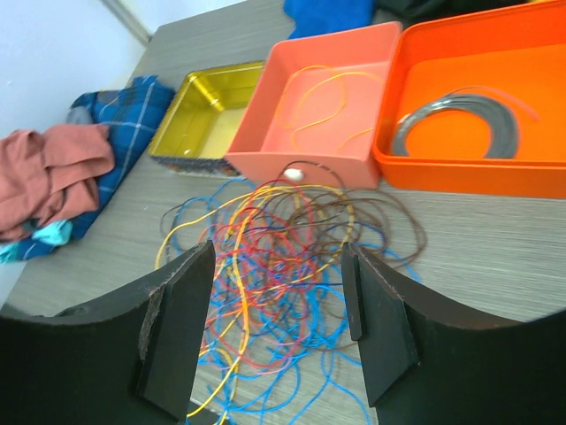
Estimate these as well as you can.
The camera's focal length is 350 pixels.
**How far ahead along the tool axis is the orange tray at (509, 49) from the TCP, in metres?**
0.305 m

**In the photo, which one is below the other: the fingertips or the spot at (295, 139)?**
the fingertips

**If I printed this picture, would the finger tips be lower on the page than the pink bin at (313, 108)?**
yes

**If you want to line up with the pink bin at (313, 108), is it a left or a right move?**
right

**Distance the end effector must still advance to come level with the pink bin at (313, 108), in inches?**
13.5 in

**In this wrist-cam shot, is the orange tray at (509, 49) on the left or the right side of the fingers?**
right

